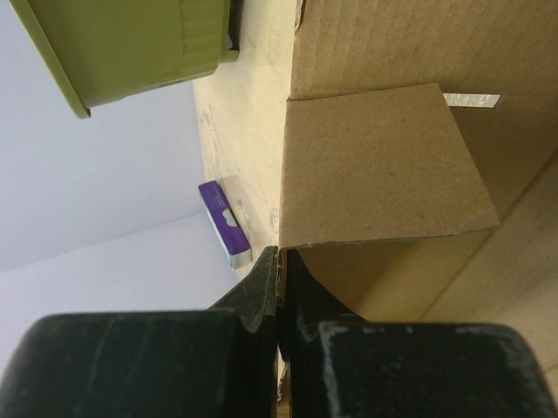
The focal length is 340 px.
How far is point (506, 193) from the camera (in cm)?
14.7
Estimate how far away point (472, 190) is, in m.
0.093
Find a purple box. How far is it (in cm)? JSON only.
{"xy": [233, 239], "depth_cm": 61.9}
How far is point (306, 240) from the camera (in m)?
0.091
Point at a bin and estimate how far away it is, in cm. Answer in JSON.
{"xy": [107, 51], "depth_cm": 27.2}
